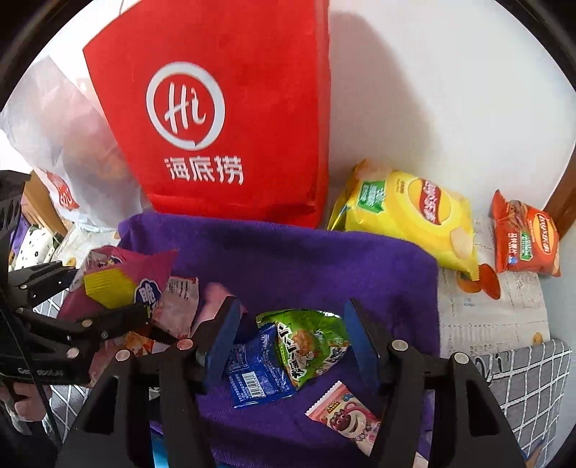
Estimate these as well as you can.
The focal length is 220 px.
the spot at pixel x=449, y=193 further from lens than the spot at pixel x=399, y=81
A: No
B: Yes
Answer: B
From where the camera sits, does the spot at pixel x=347, y=423 lie nearer than the spot at pixel x=381, y=233?
A: No
B: Yes
Answer: B
Out of the spot at pixel x=441, y=335 and the spot at pixel x=315, y=122, which is closer in?
A: the spot at pixel x=315, y=122
B: the spot at pixel x=441, y=335
Answer: A
The spot at pixel x=412, y=271 is how far from the camera?
A: 17.6cm
B: 27.4cm
Answer: A
Estimate the true distance between the spot at pixel x=441, y=335 and the spot at pixel x=381, y=233.
A: 12.0cm
B: 3.5cm
C: 6.5cm
D: 22.2cm
Answer: A
